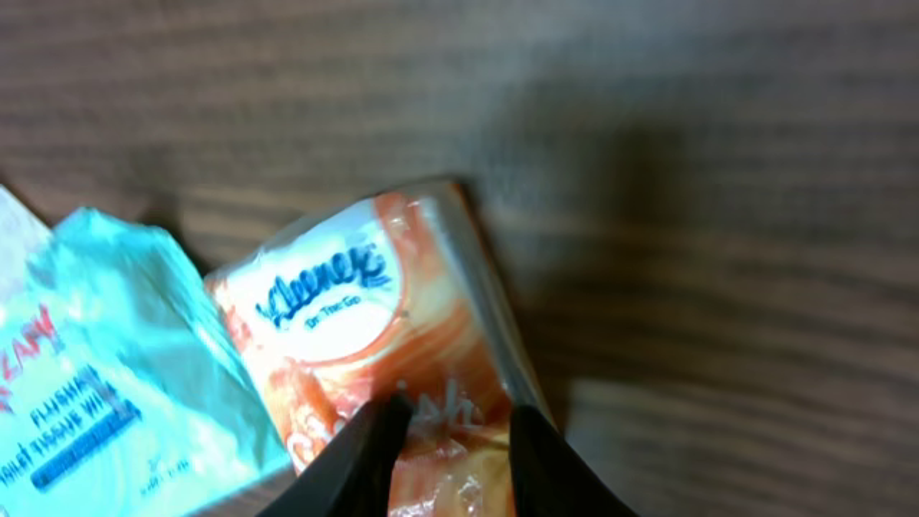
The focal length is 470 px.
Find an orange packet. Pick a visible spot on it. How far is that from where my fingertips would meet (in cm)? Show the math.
Where the fingertips would meet: pixel (454, 427), depth ≈ 9.5 cm
Orange packet: pixel (362, 303), depth ≈ 9.0 cm
Forward = object depth − fingertip depth = 9.0 − 9.5 = -0.5 cm
Right of the fingertips ≈ -1.8 cm
Down from the fingertips ≈ -2.6 cm
Distance = √(forward² + right² + down²) = √((-0.5)² + (-1.8)² + (-2.6)²) = 3.2 cm
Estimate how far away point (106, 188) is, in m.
0.127
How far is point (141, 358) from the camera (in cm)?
11.6
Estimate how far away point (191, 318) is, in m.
0.120
